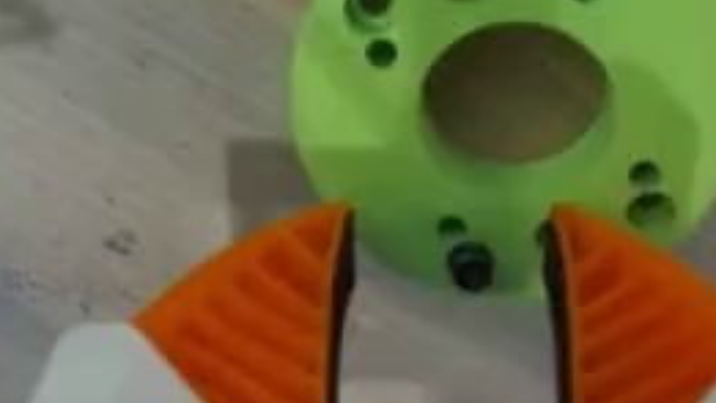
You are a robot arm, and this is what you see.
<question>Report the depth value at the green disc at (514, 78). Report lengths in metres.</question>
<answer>0.195 m</answer>
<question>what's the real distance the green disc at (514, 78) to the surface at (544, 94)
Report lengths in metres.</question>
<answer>0.007 m</answer>
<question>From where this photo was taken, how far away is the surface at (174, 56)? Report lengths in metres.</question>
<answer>0.206 m</answer>
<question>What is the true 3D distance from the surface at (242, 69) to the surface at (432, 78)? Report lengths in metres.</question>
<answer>0.039 m</answer>
